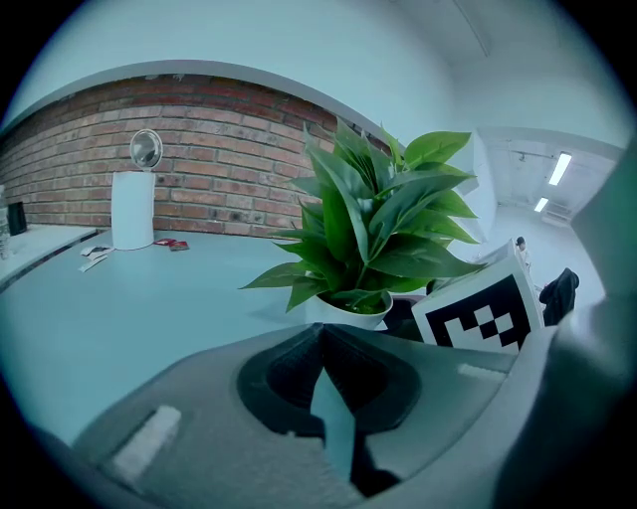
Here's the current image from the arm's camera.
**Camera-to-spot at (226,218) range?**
approx. 0.550 metres

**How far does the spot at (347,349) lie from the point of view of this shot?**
approx. 0.077 metres

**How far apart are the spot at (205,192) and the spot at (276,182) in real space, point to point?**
approx. 0.290 metres

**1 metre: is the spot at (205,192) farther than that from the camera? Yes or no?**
no

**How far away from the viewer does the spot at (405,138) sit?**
approx. 0.658 metres

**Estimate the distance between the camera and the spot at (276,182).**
approx. 0.594 metres

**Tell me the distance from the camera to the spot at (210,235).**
approx. 0.516 metres

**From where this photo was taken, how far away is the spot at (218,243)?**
approx. 0.460 metres

